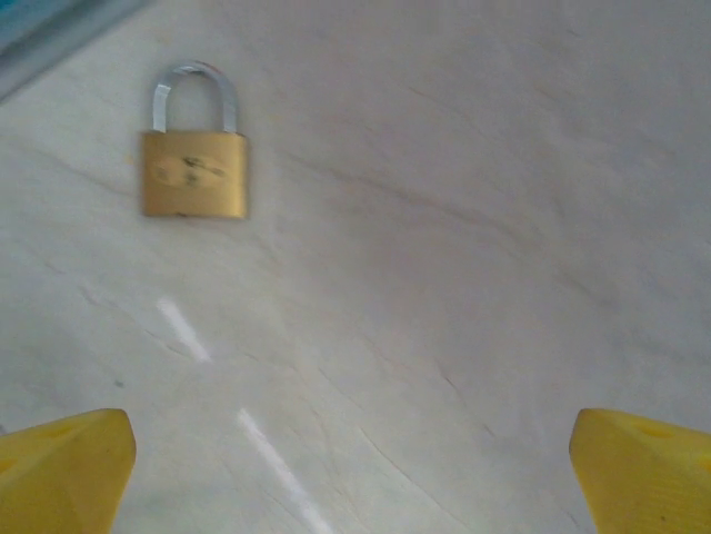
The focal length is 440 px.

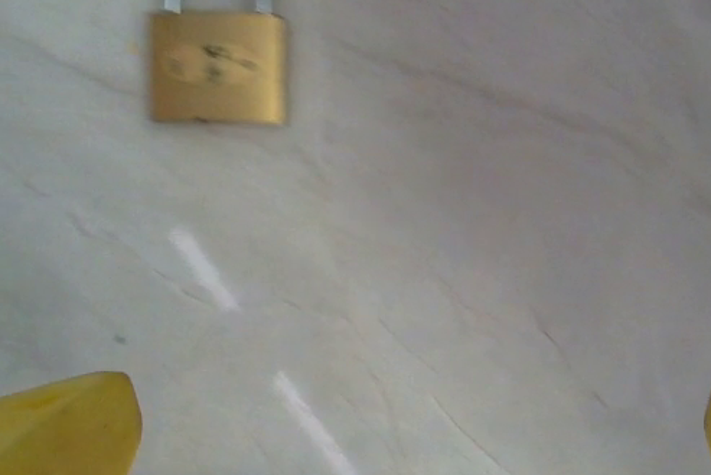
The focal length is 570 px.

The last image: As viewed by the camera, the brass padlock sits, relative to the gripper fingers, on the left.
